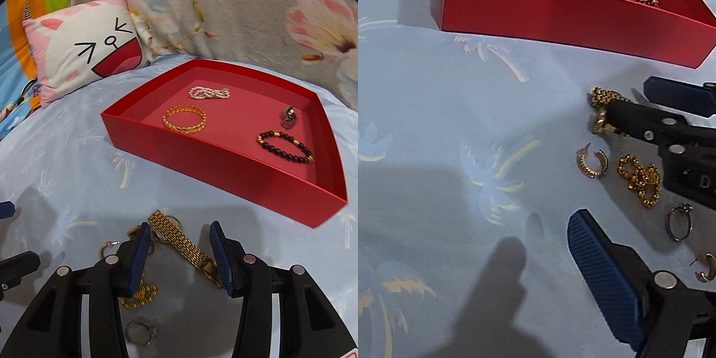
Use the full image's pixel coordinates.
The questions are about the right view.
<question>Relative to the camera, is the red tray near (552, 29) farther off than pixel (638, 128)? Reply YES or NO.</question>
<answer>YES</answer>
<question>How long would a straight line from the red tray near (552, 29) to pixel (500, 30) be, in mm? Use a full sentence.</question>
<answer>In the real scene, the red tray near (552, 29) and pixel (500, 30) are separated by 37 millimeters, point to point.</answer>
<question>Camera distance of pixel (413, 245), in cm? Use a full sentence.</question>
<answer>Seen from the camera, pixel (413, 245) lies at a depth of 13.0 centimeters.</answer>
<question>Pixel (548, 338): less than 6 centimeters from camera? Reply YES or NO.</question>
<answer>NO</answer>
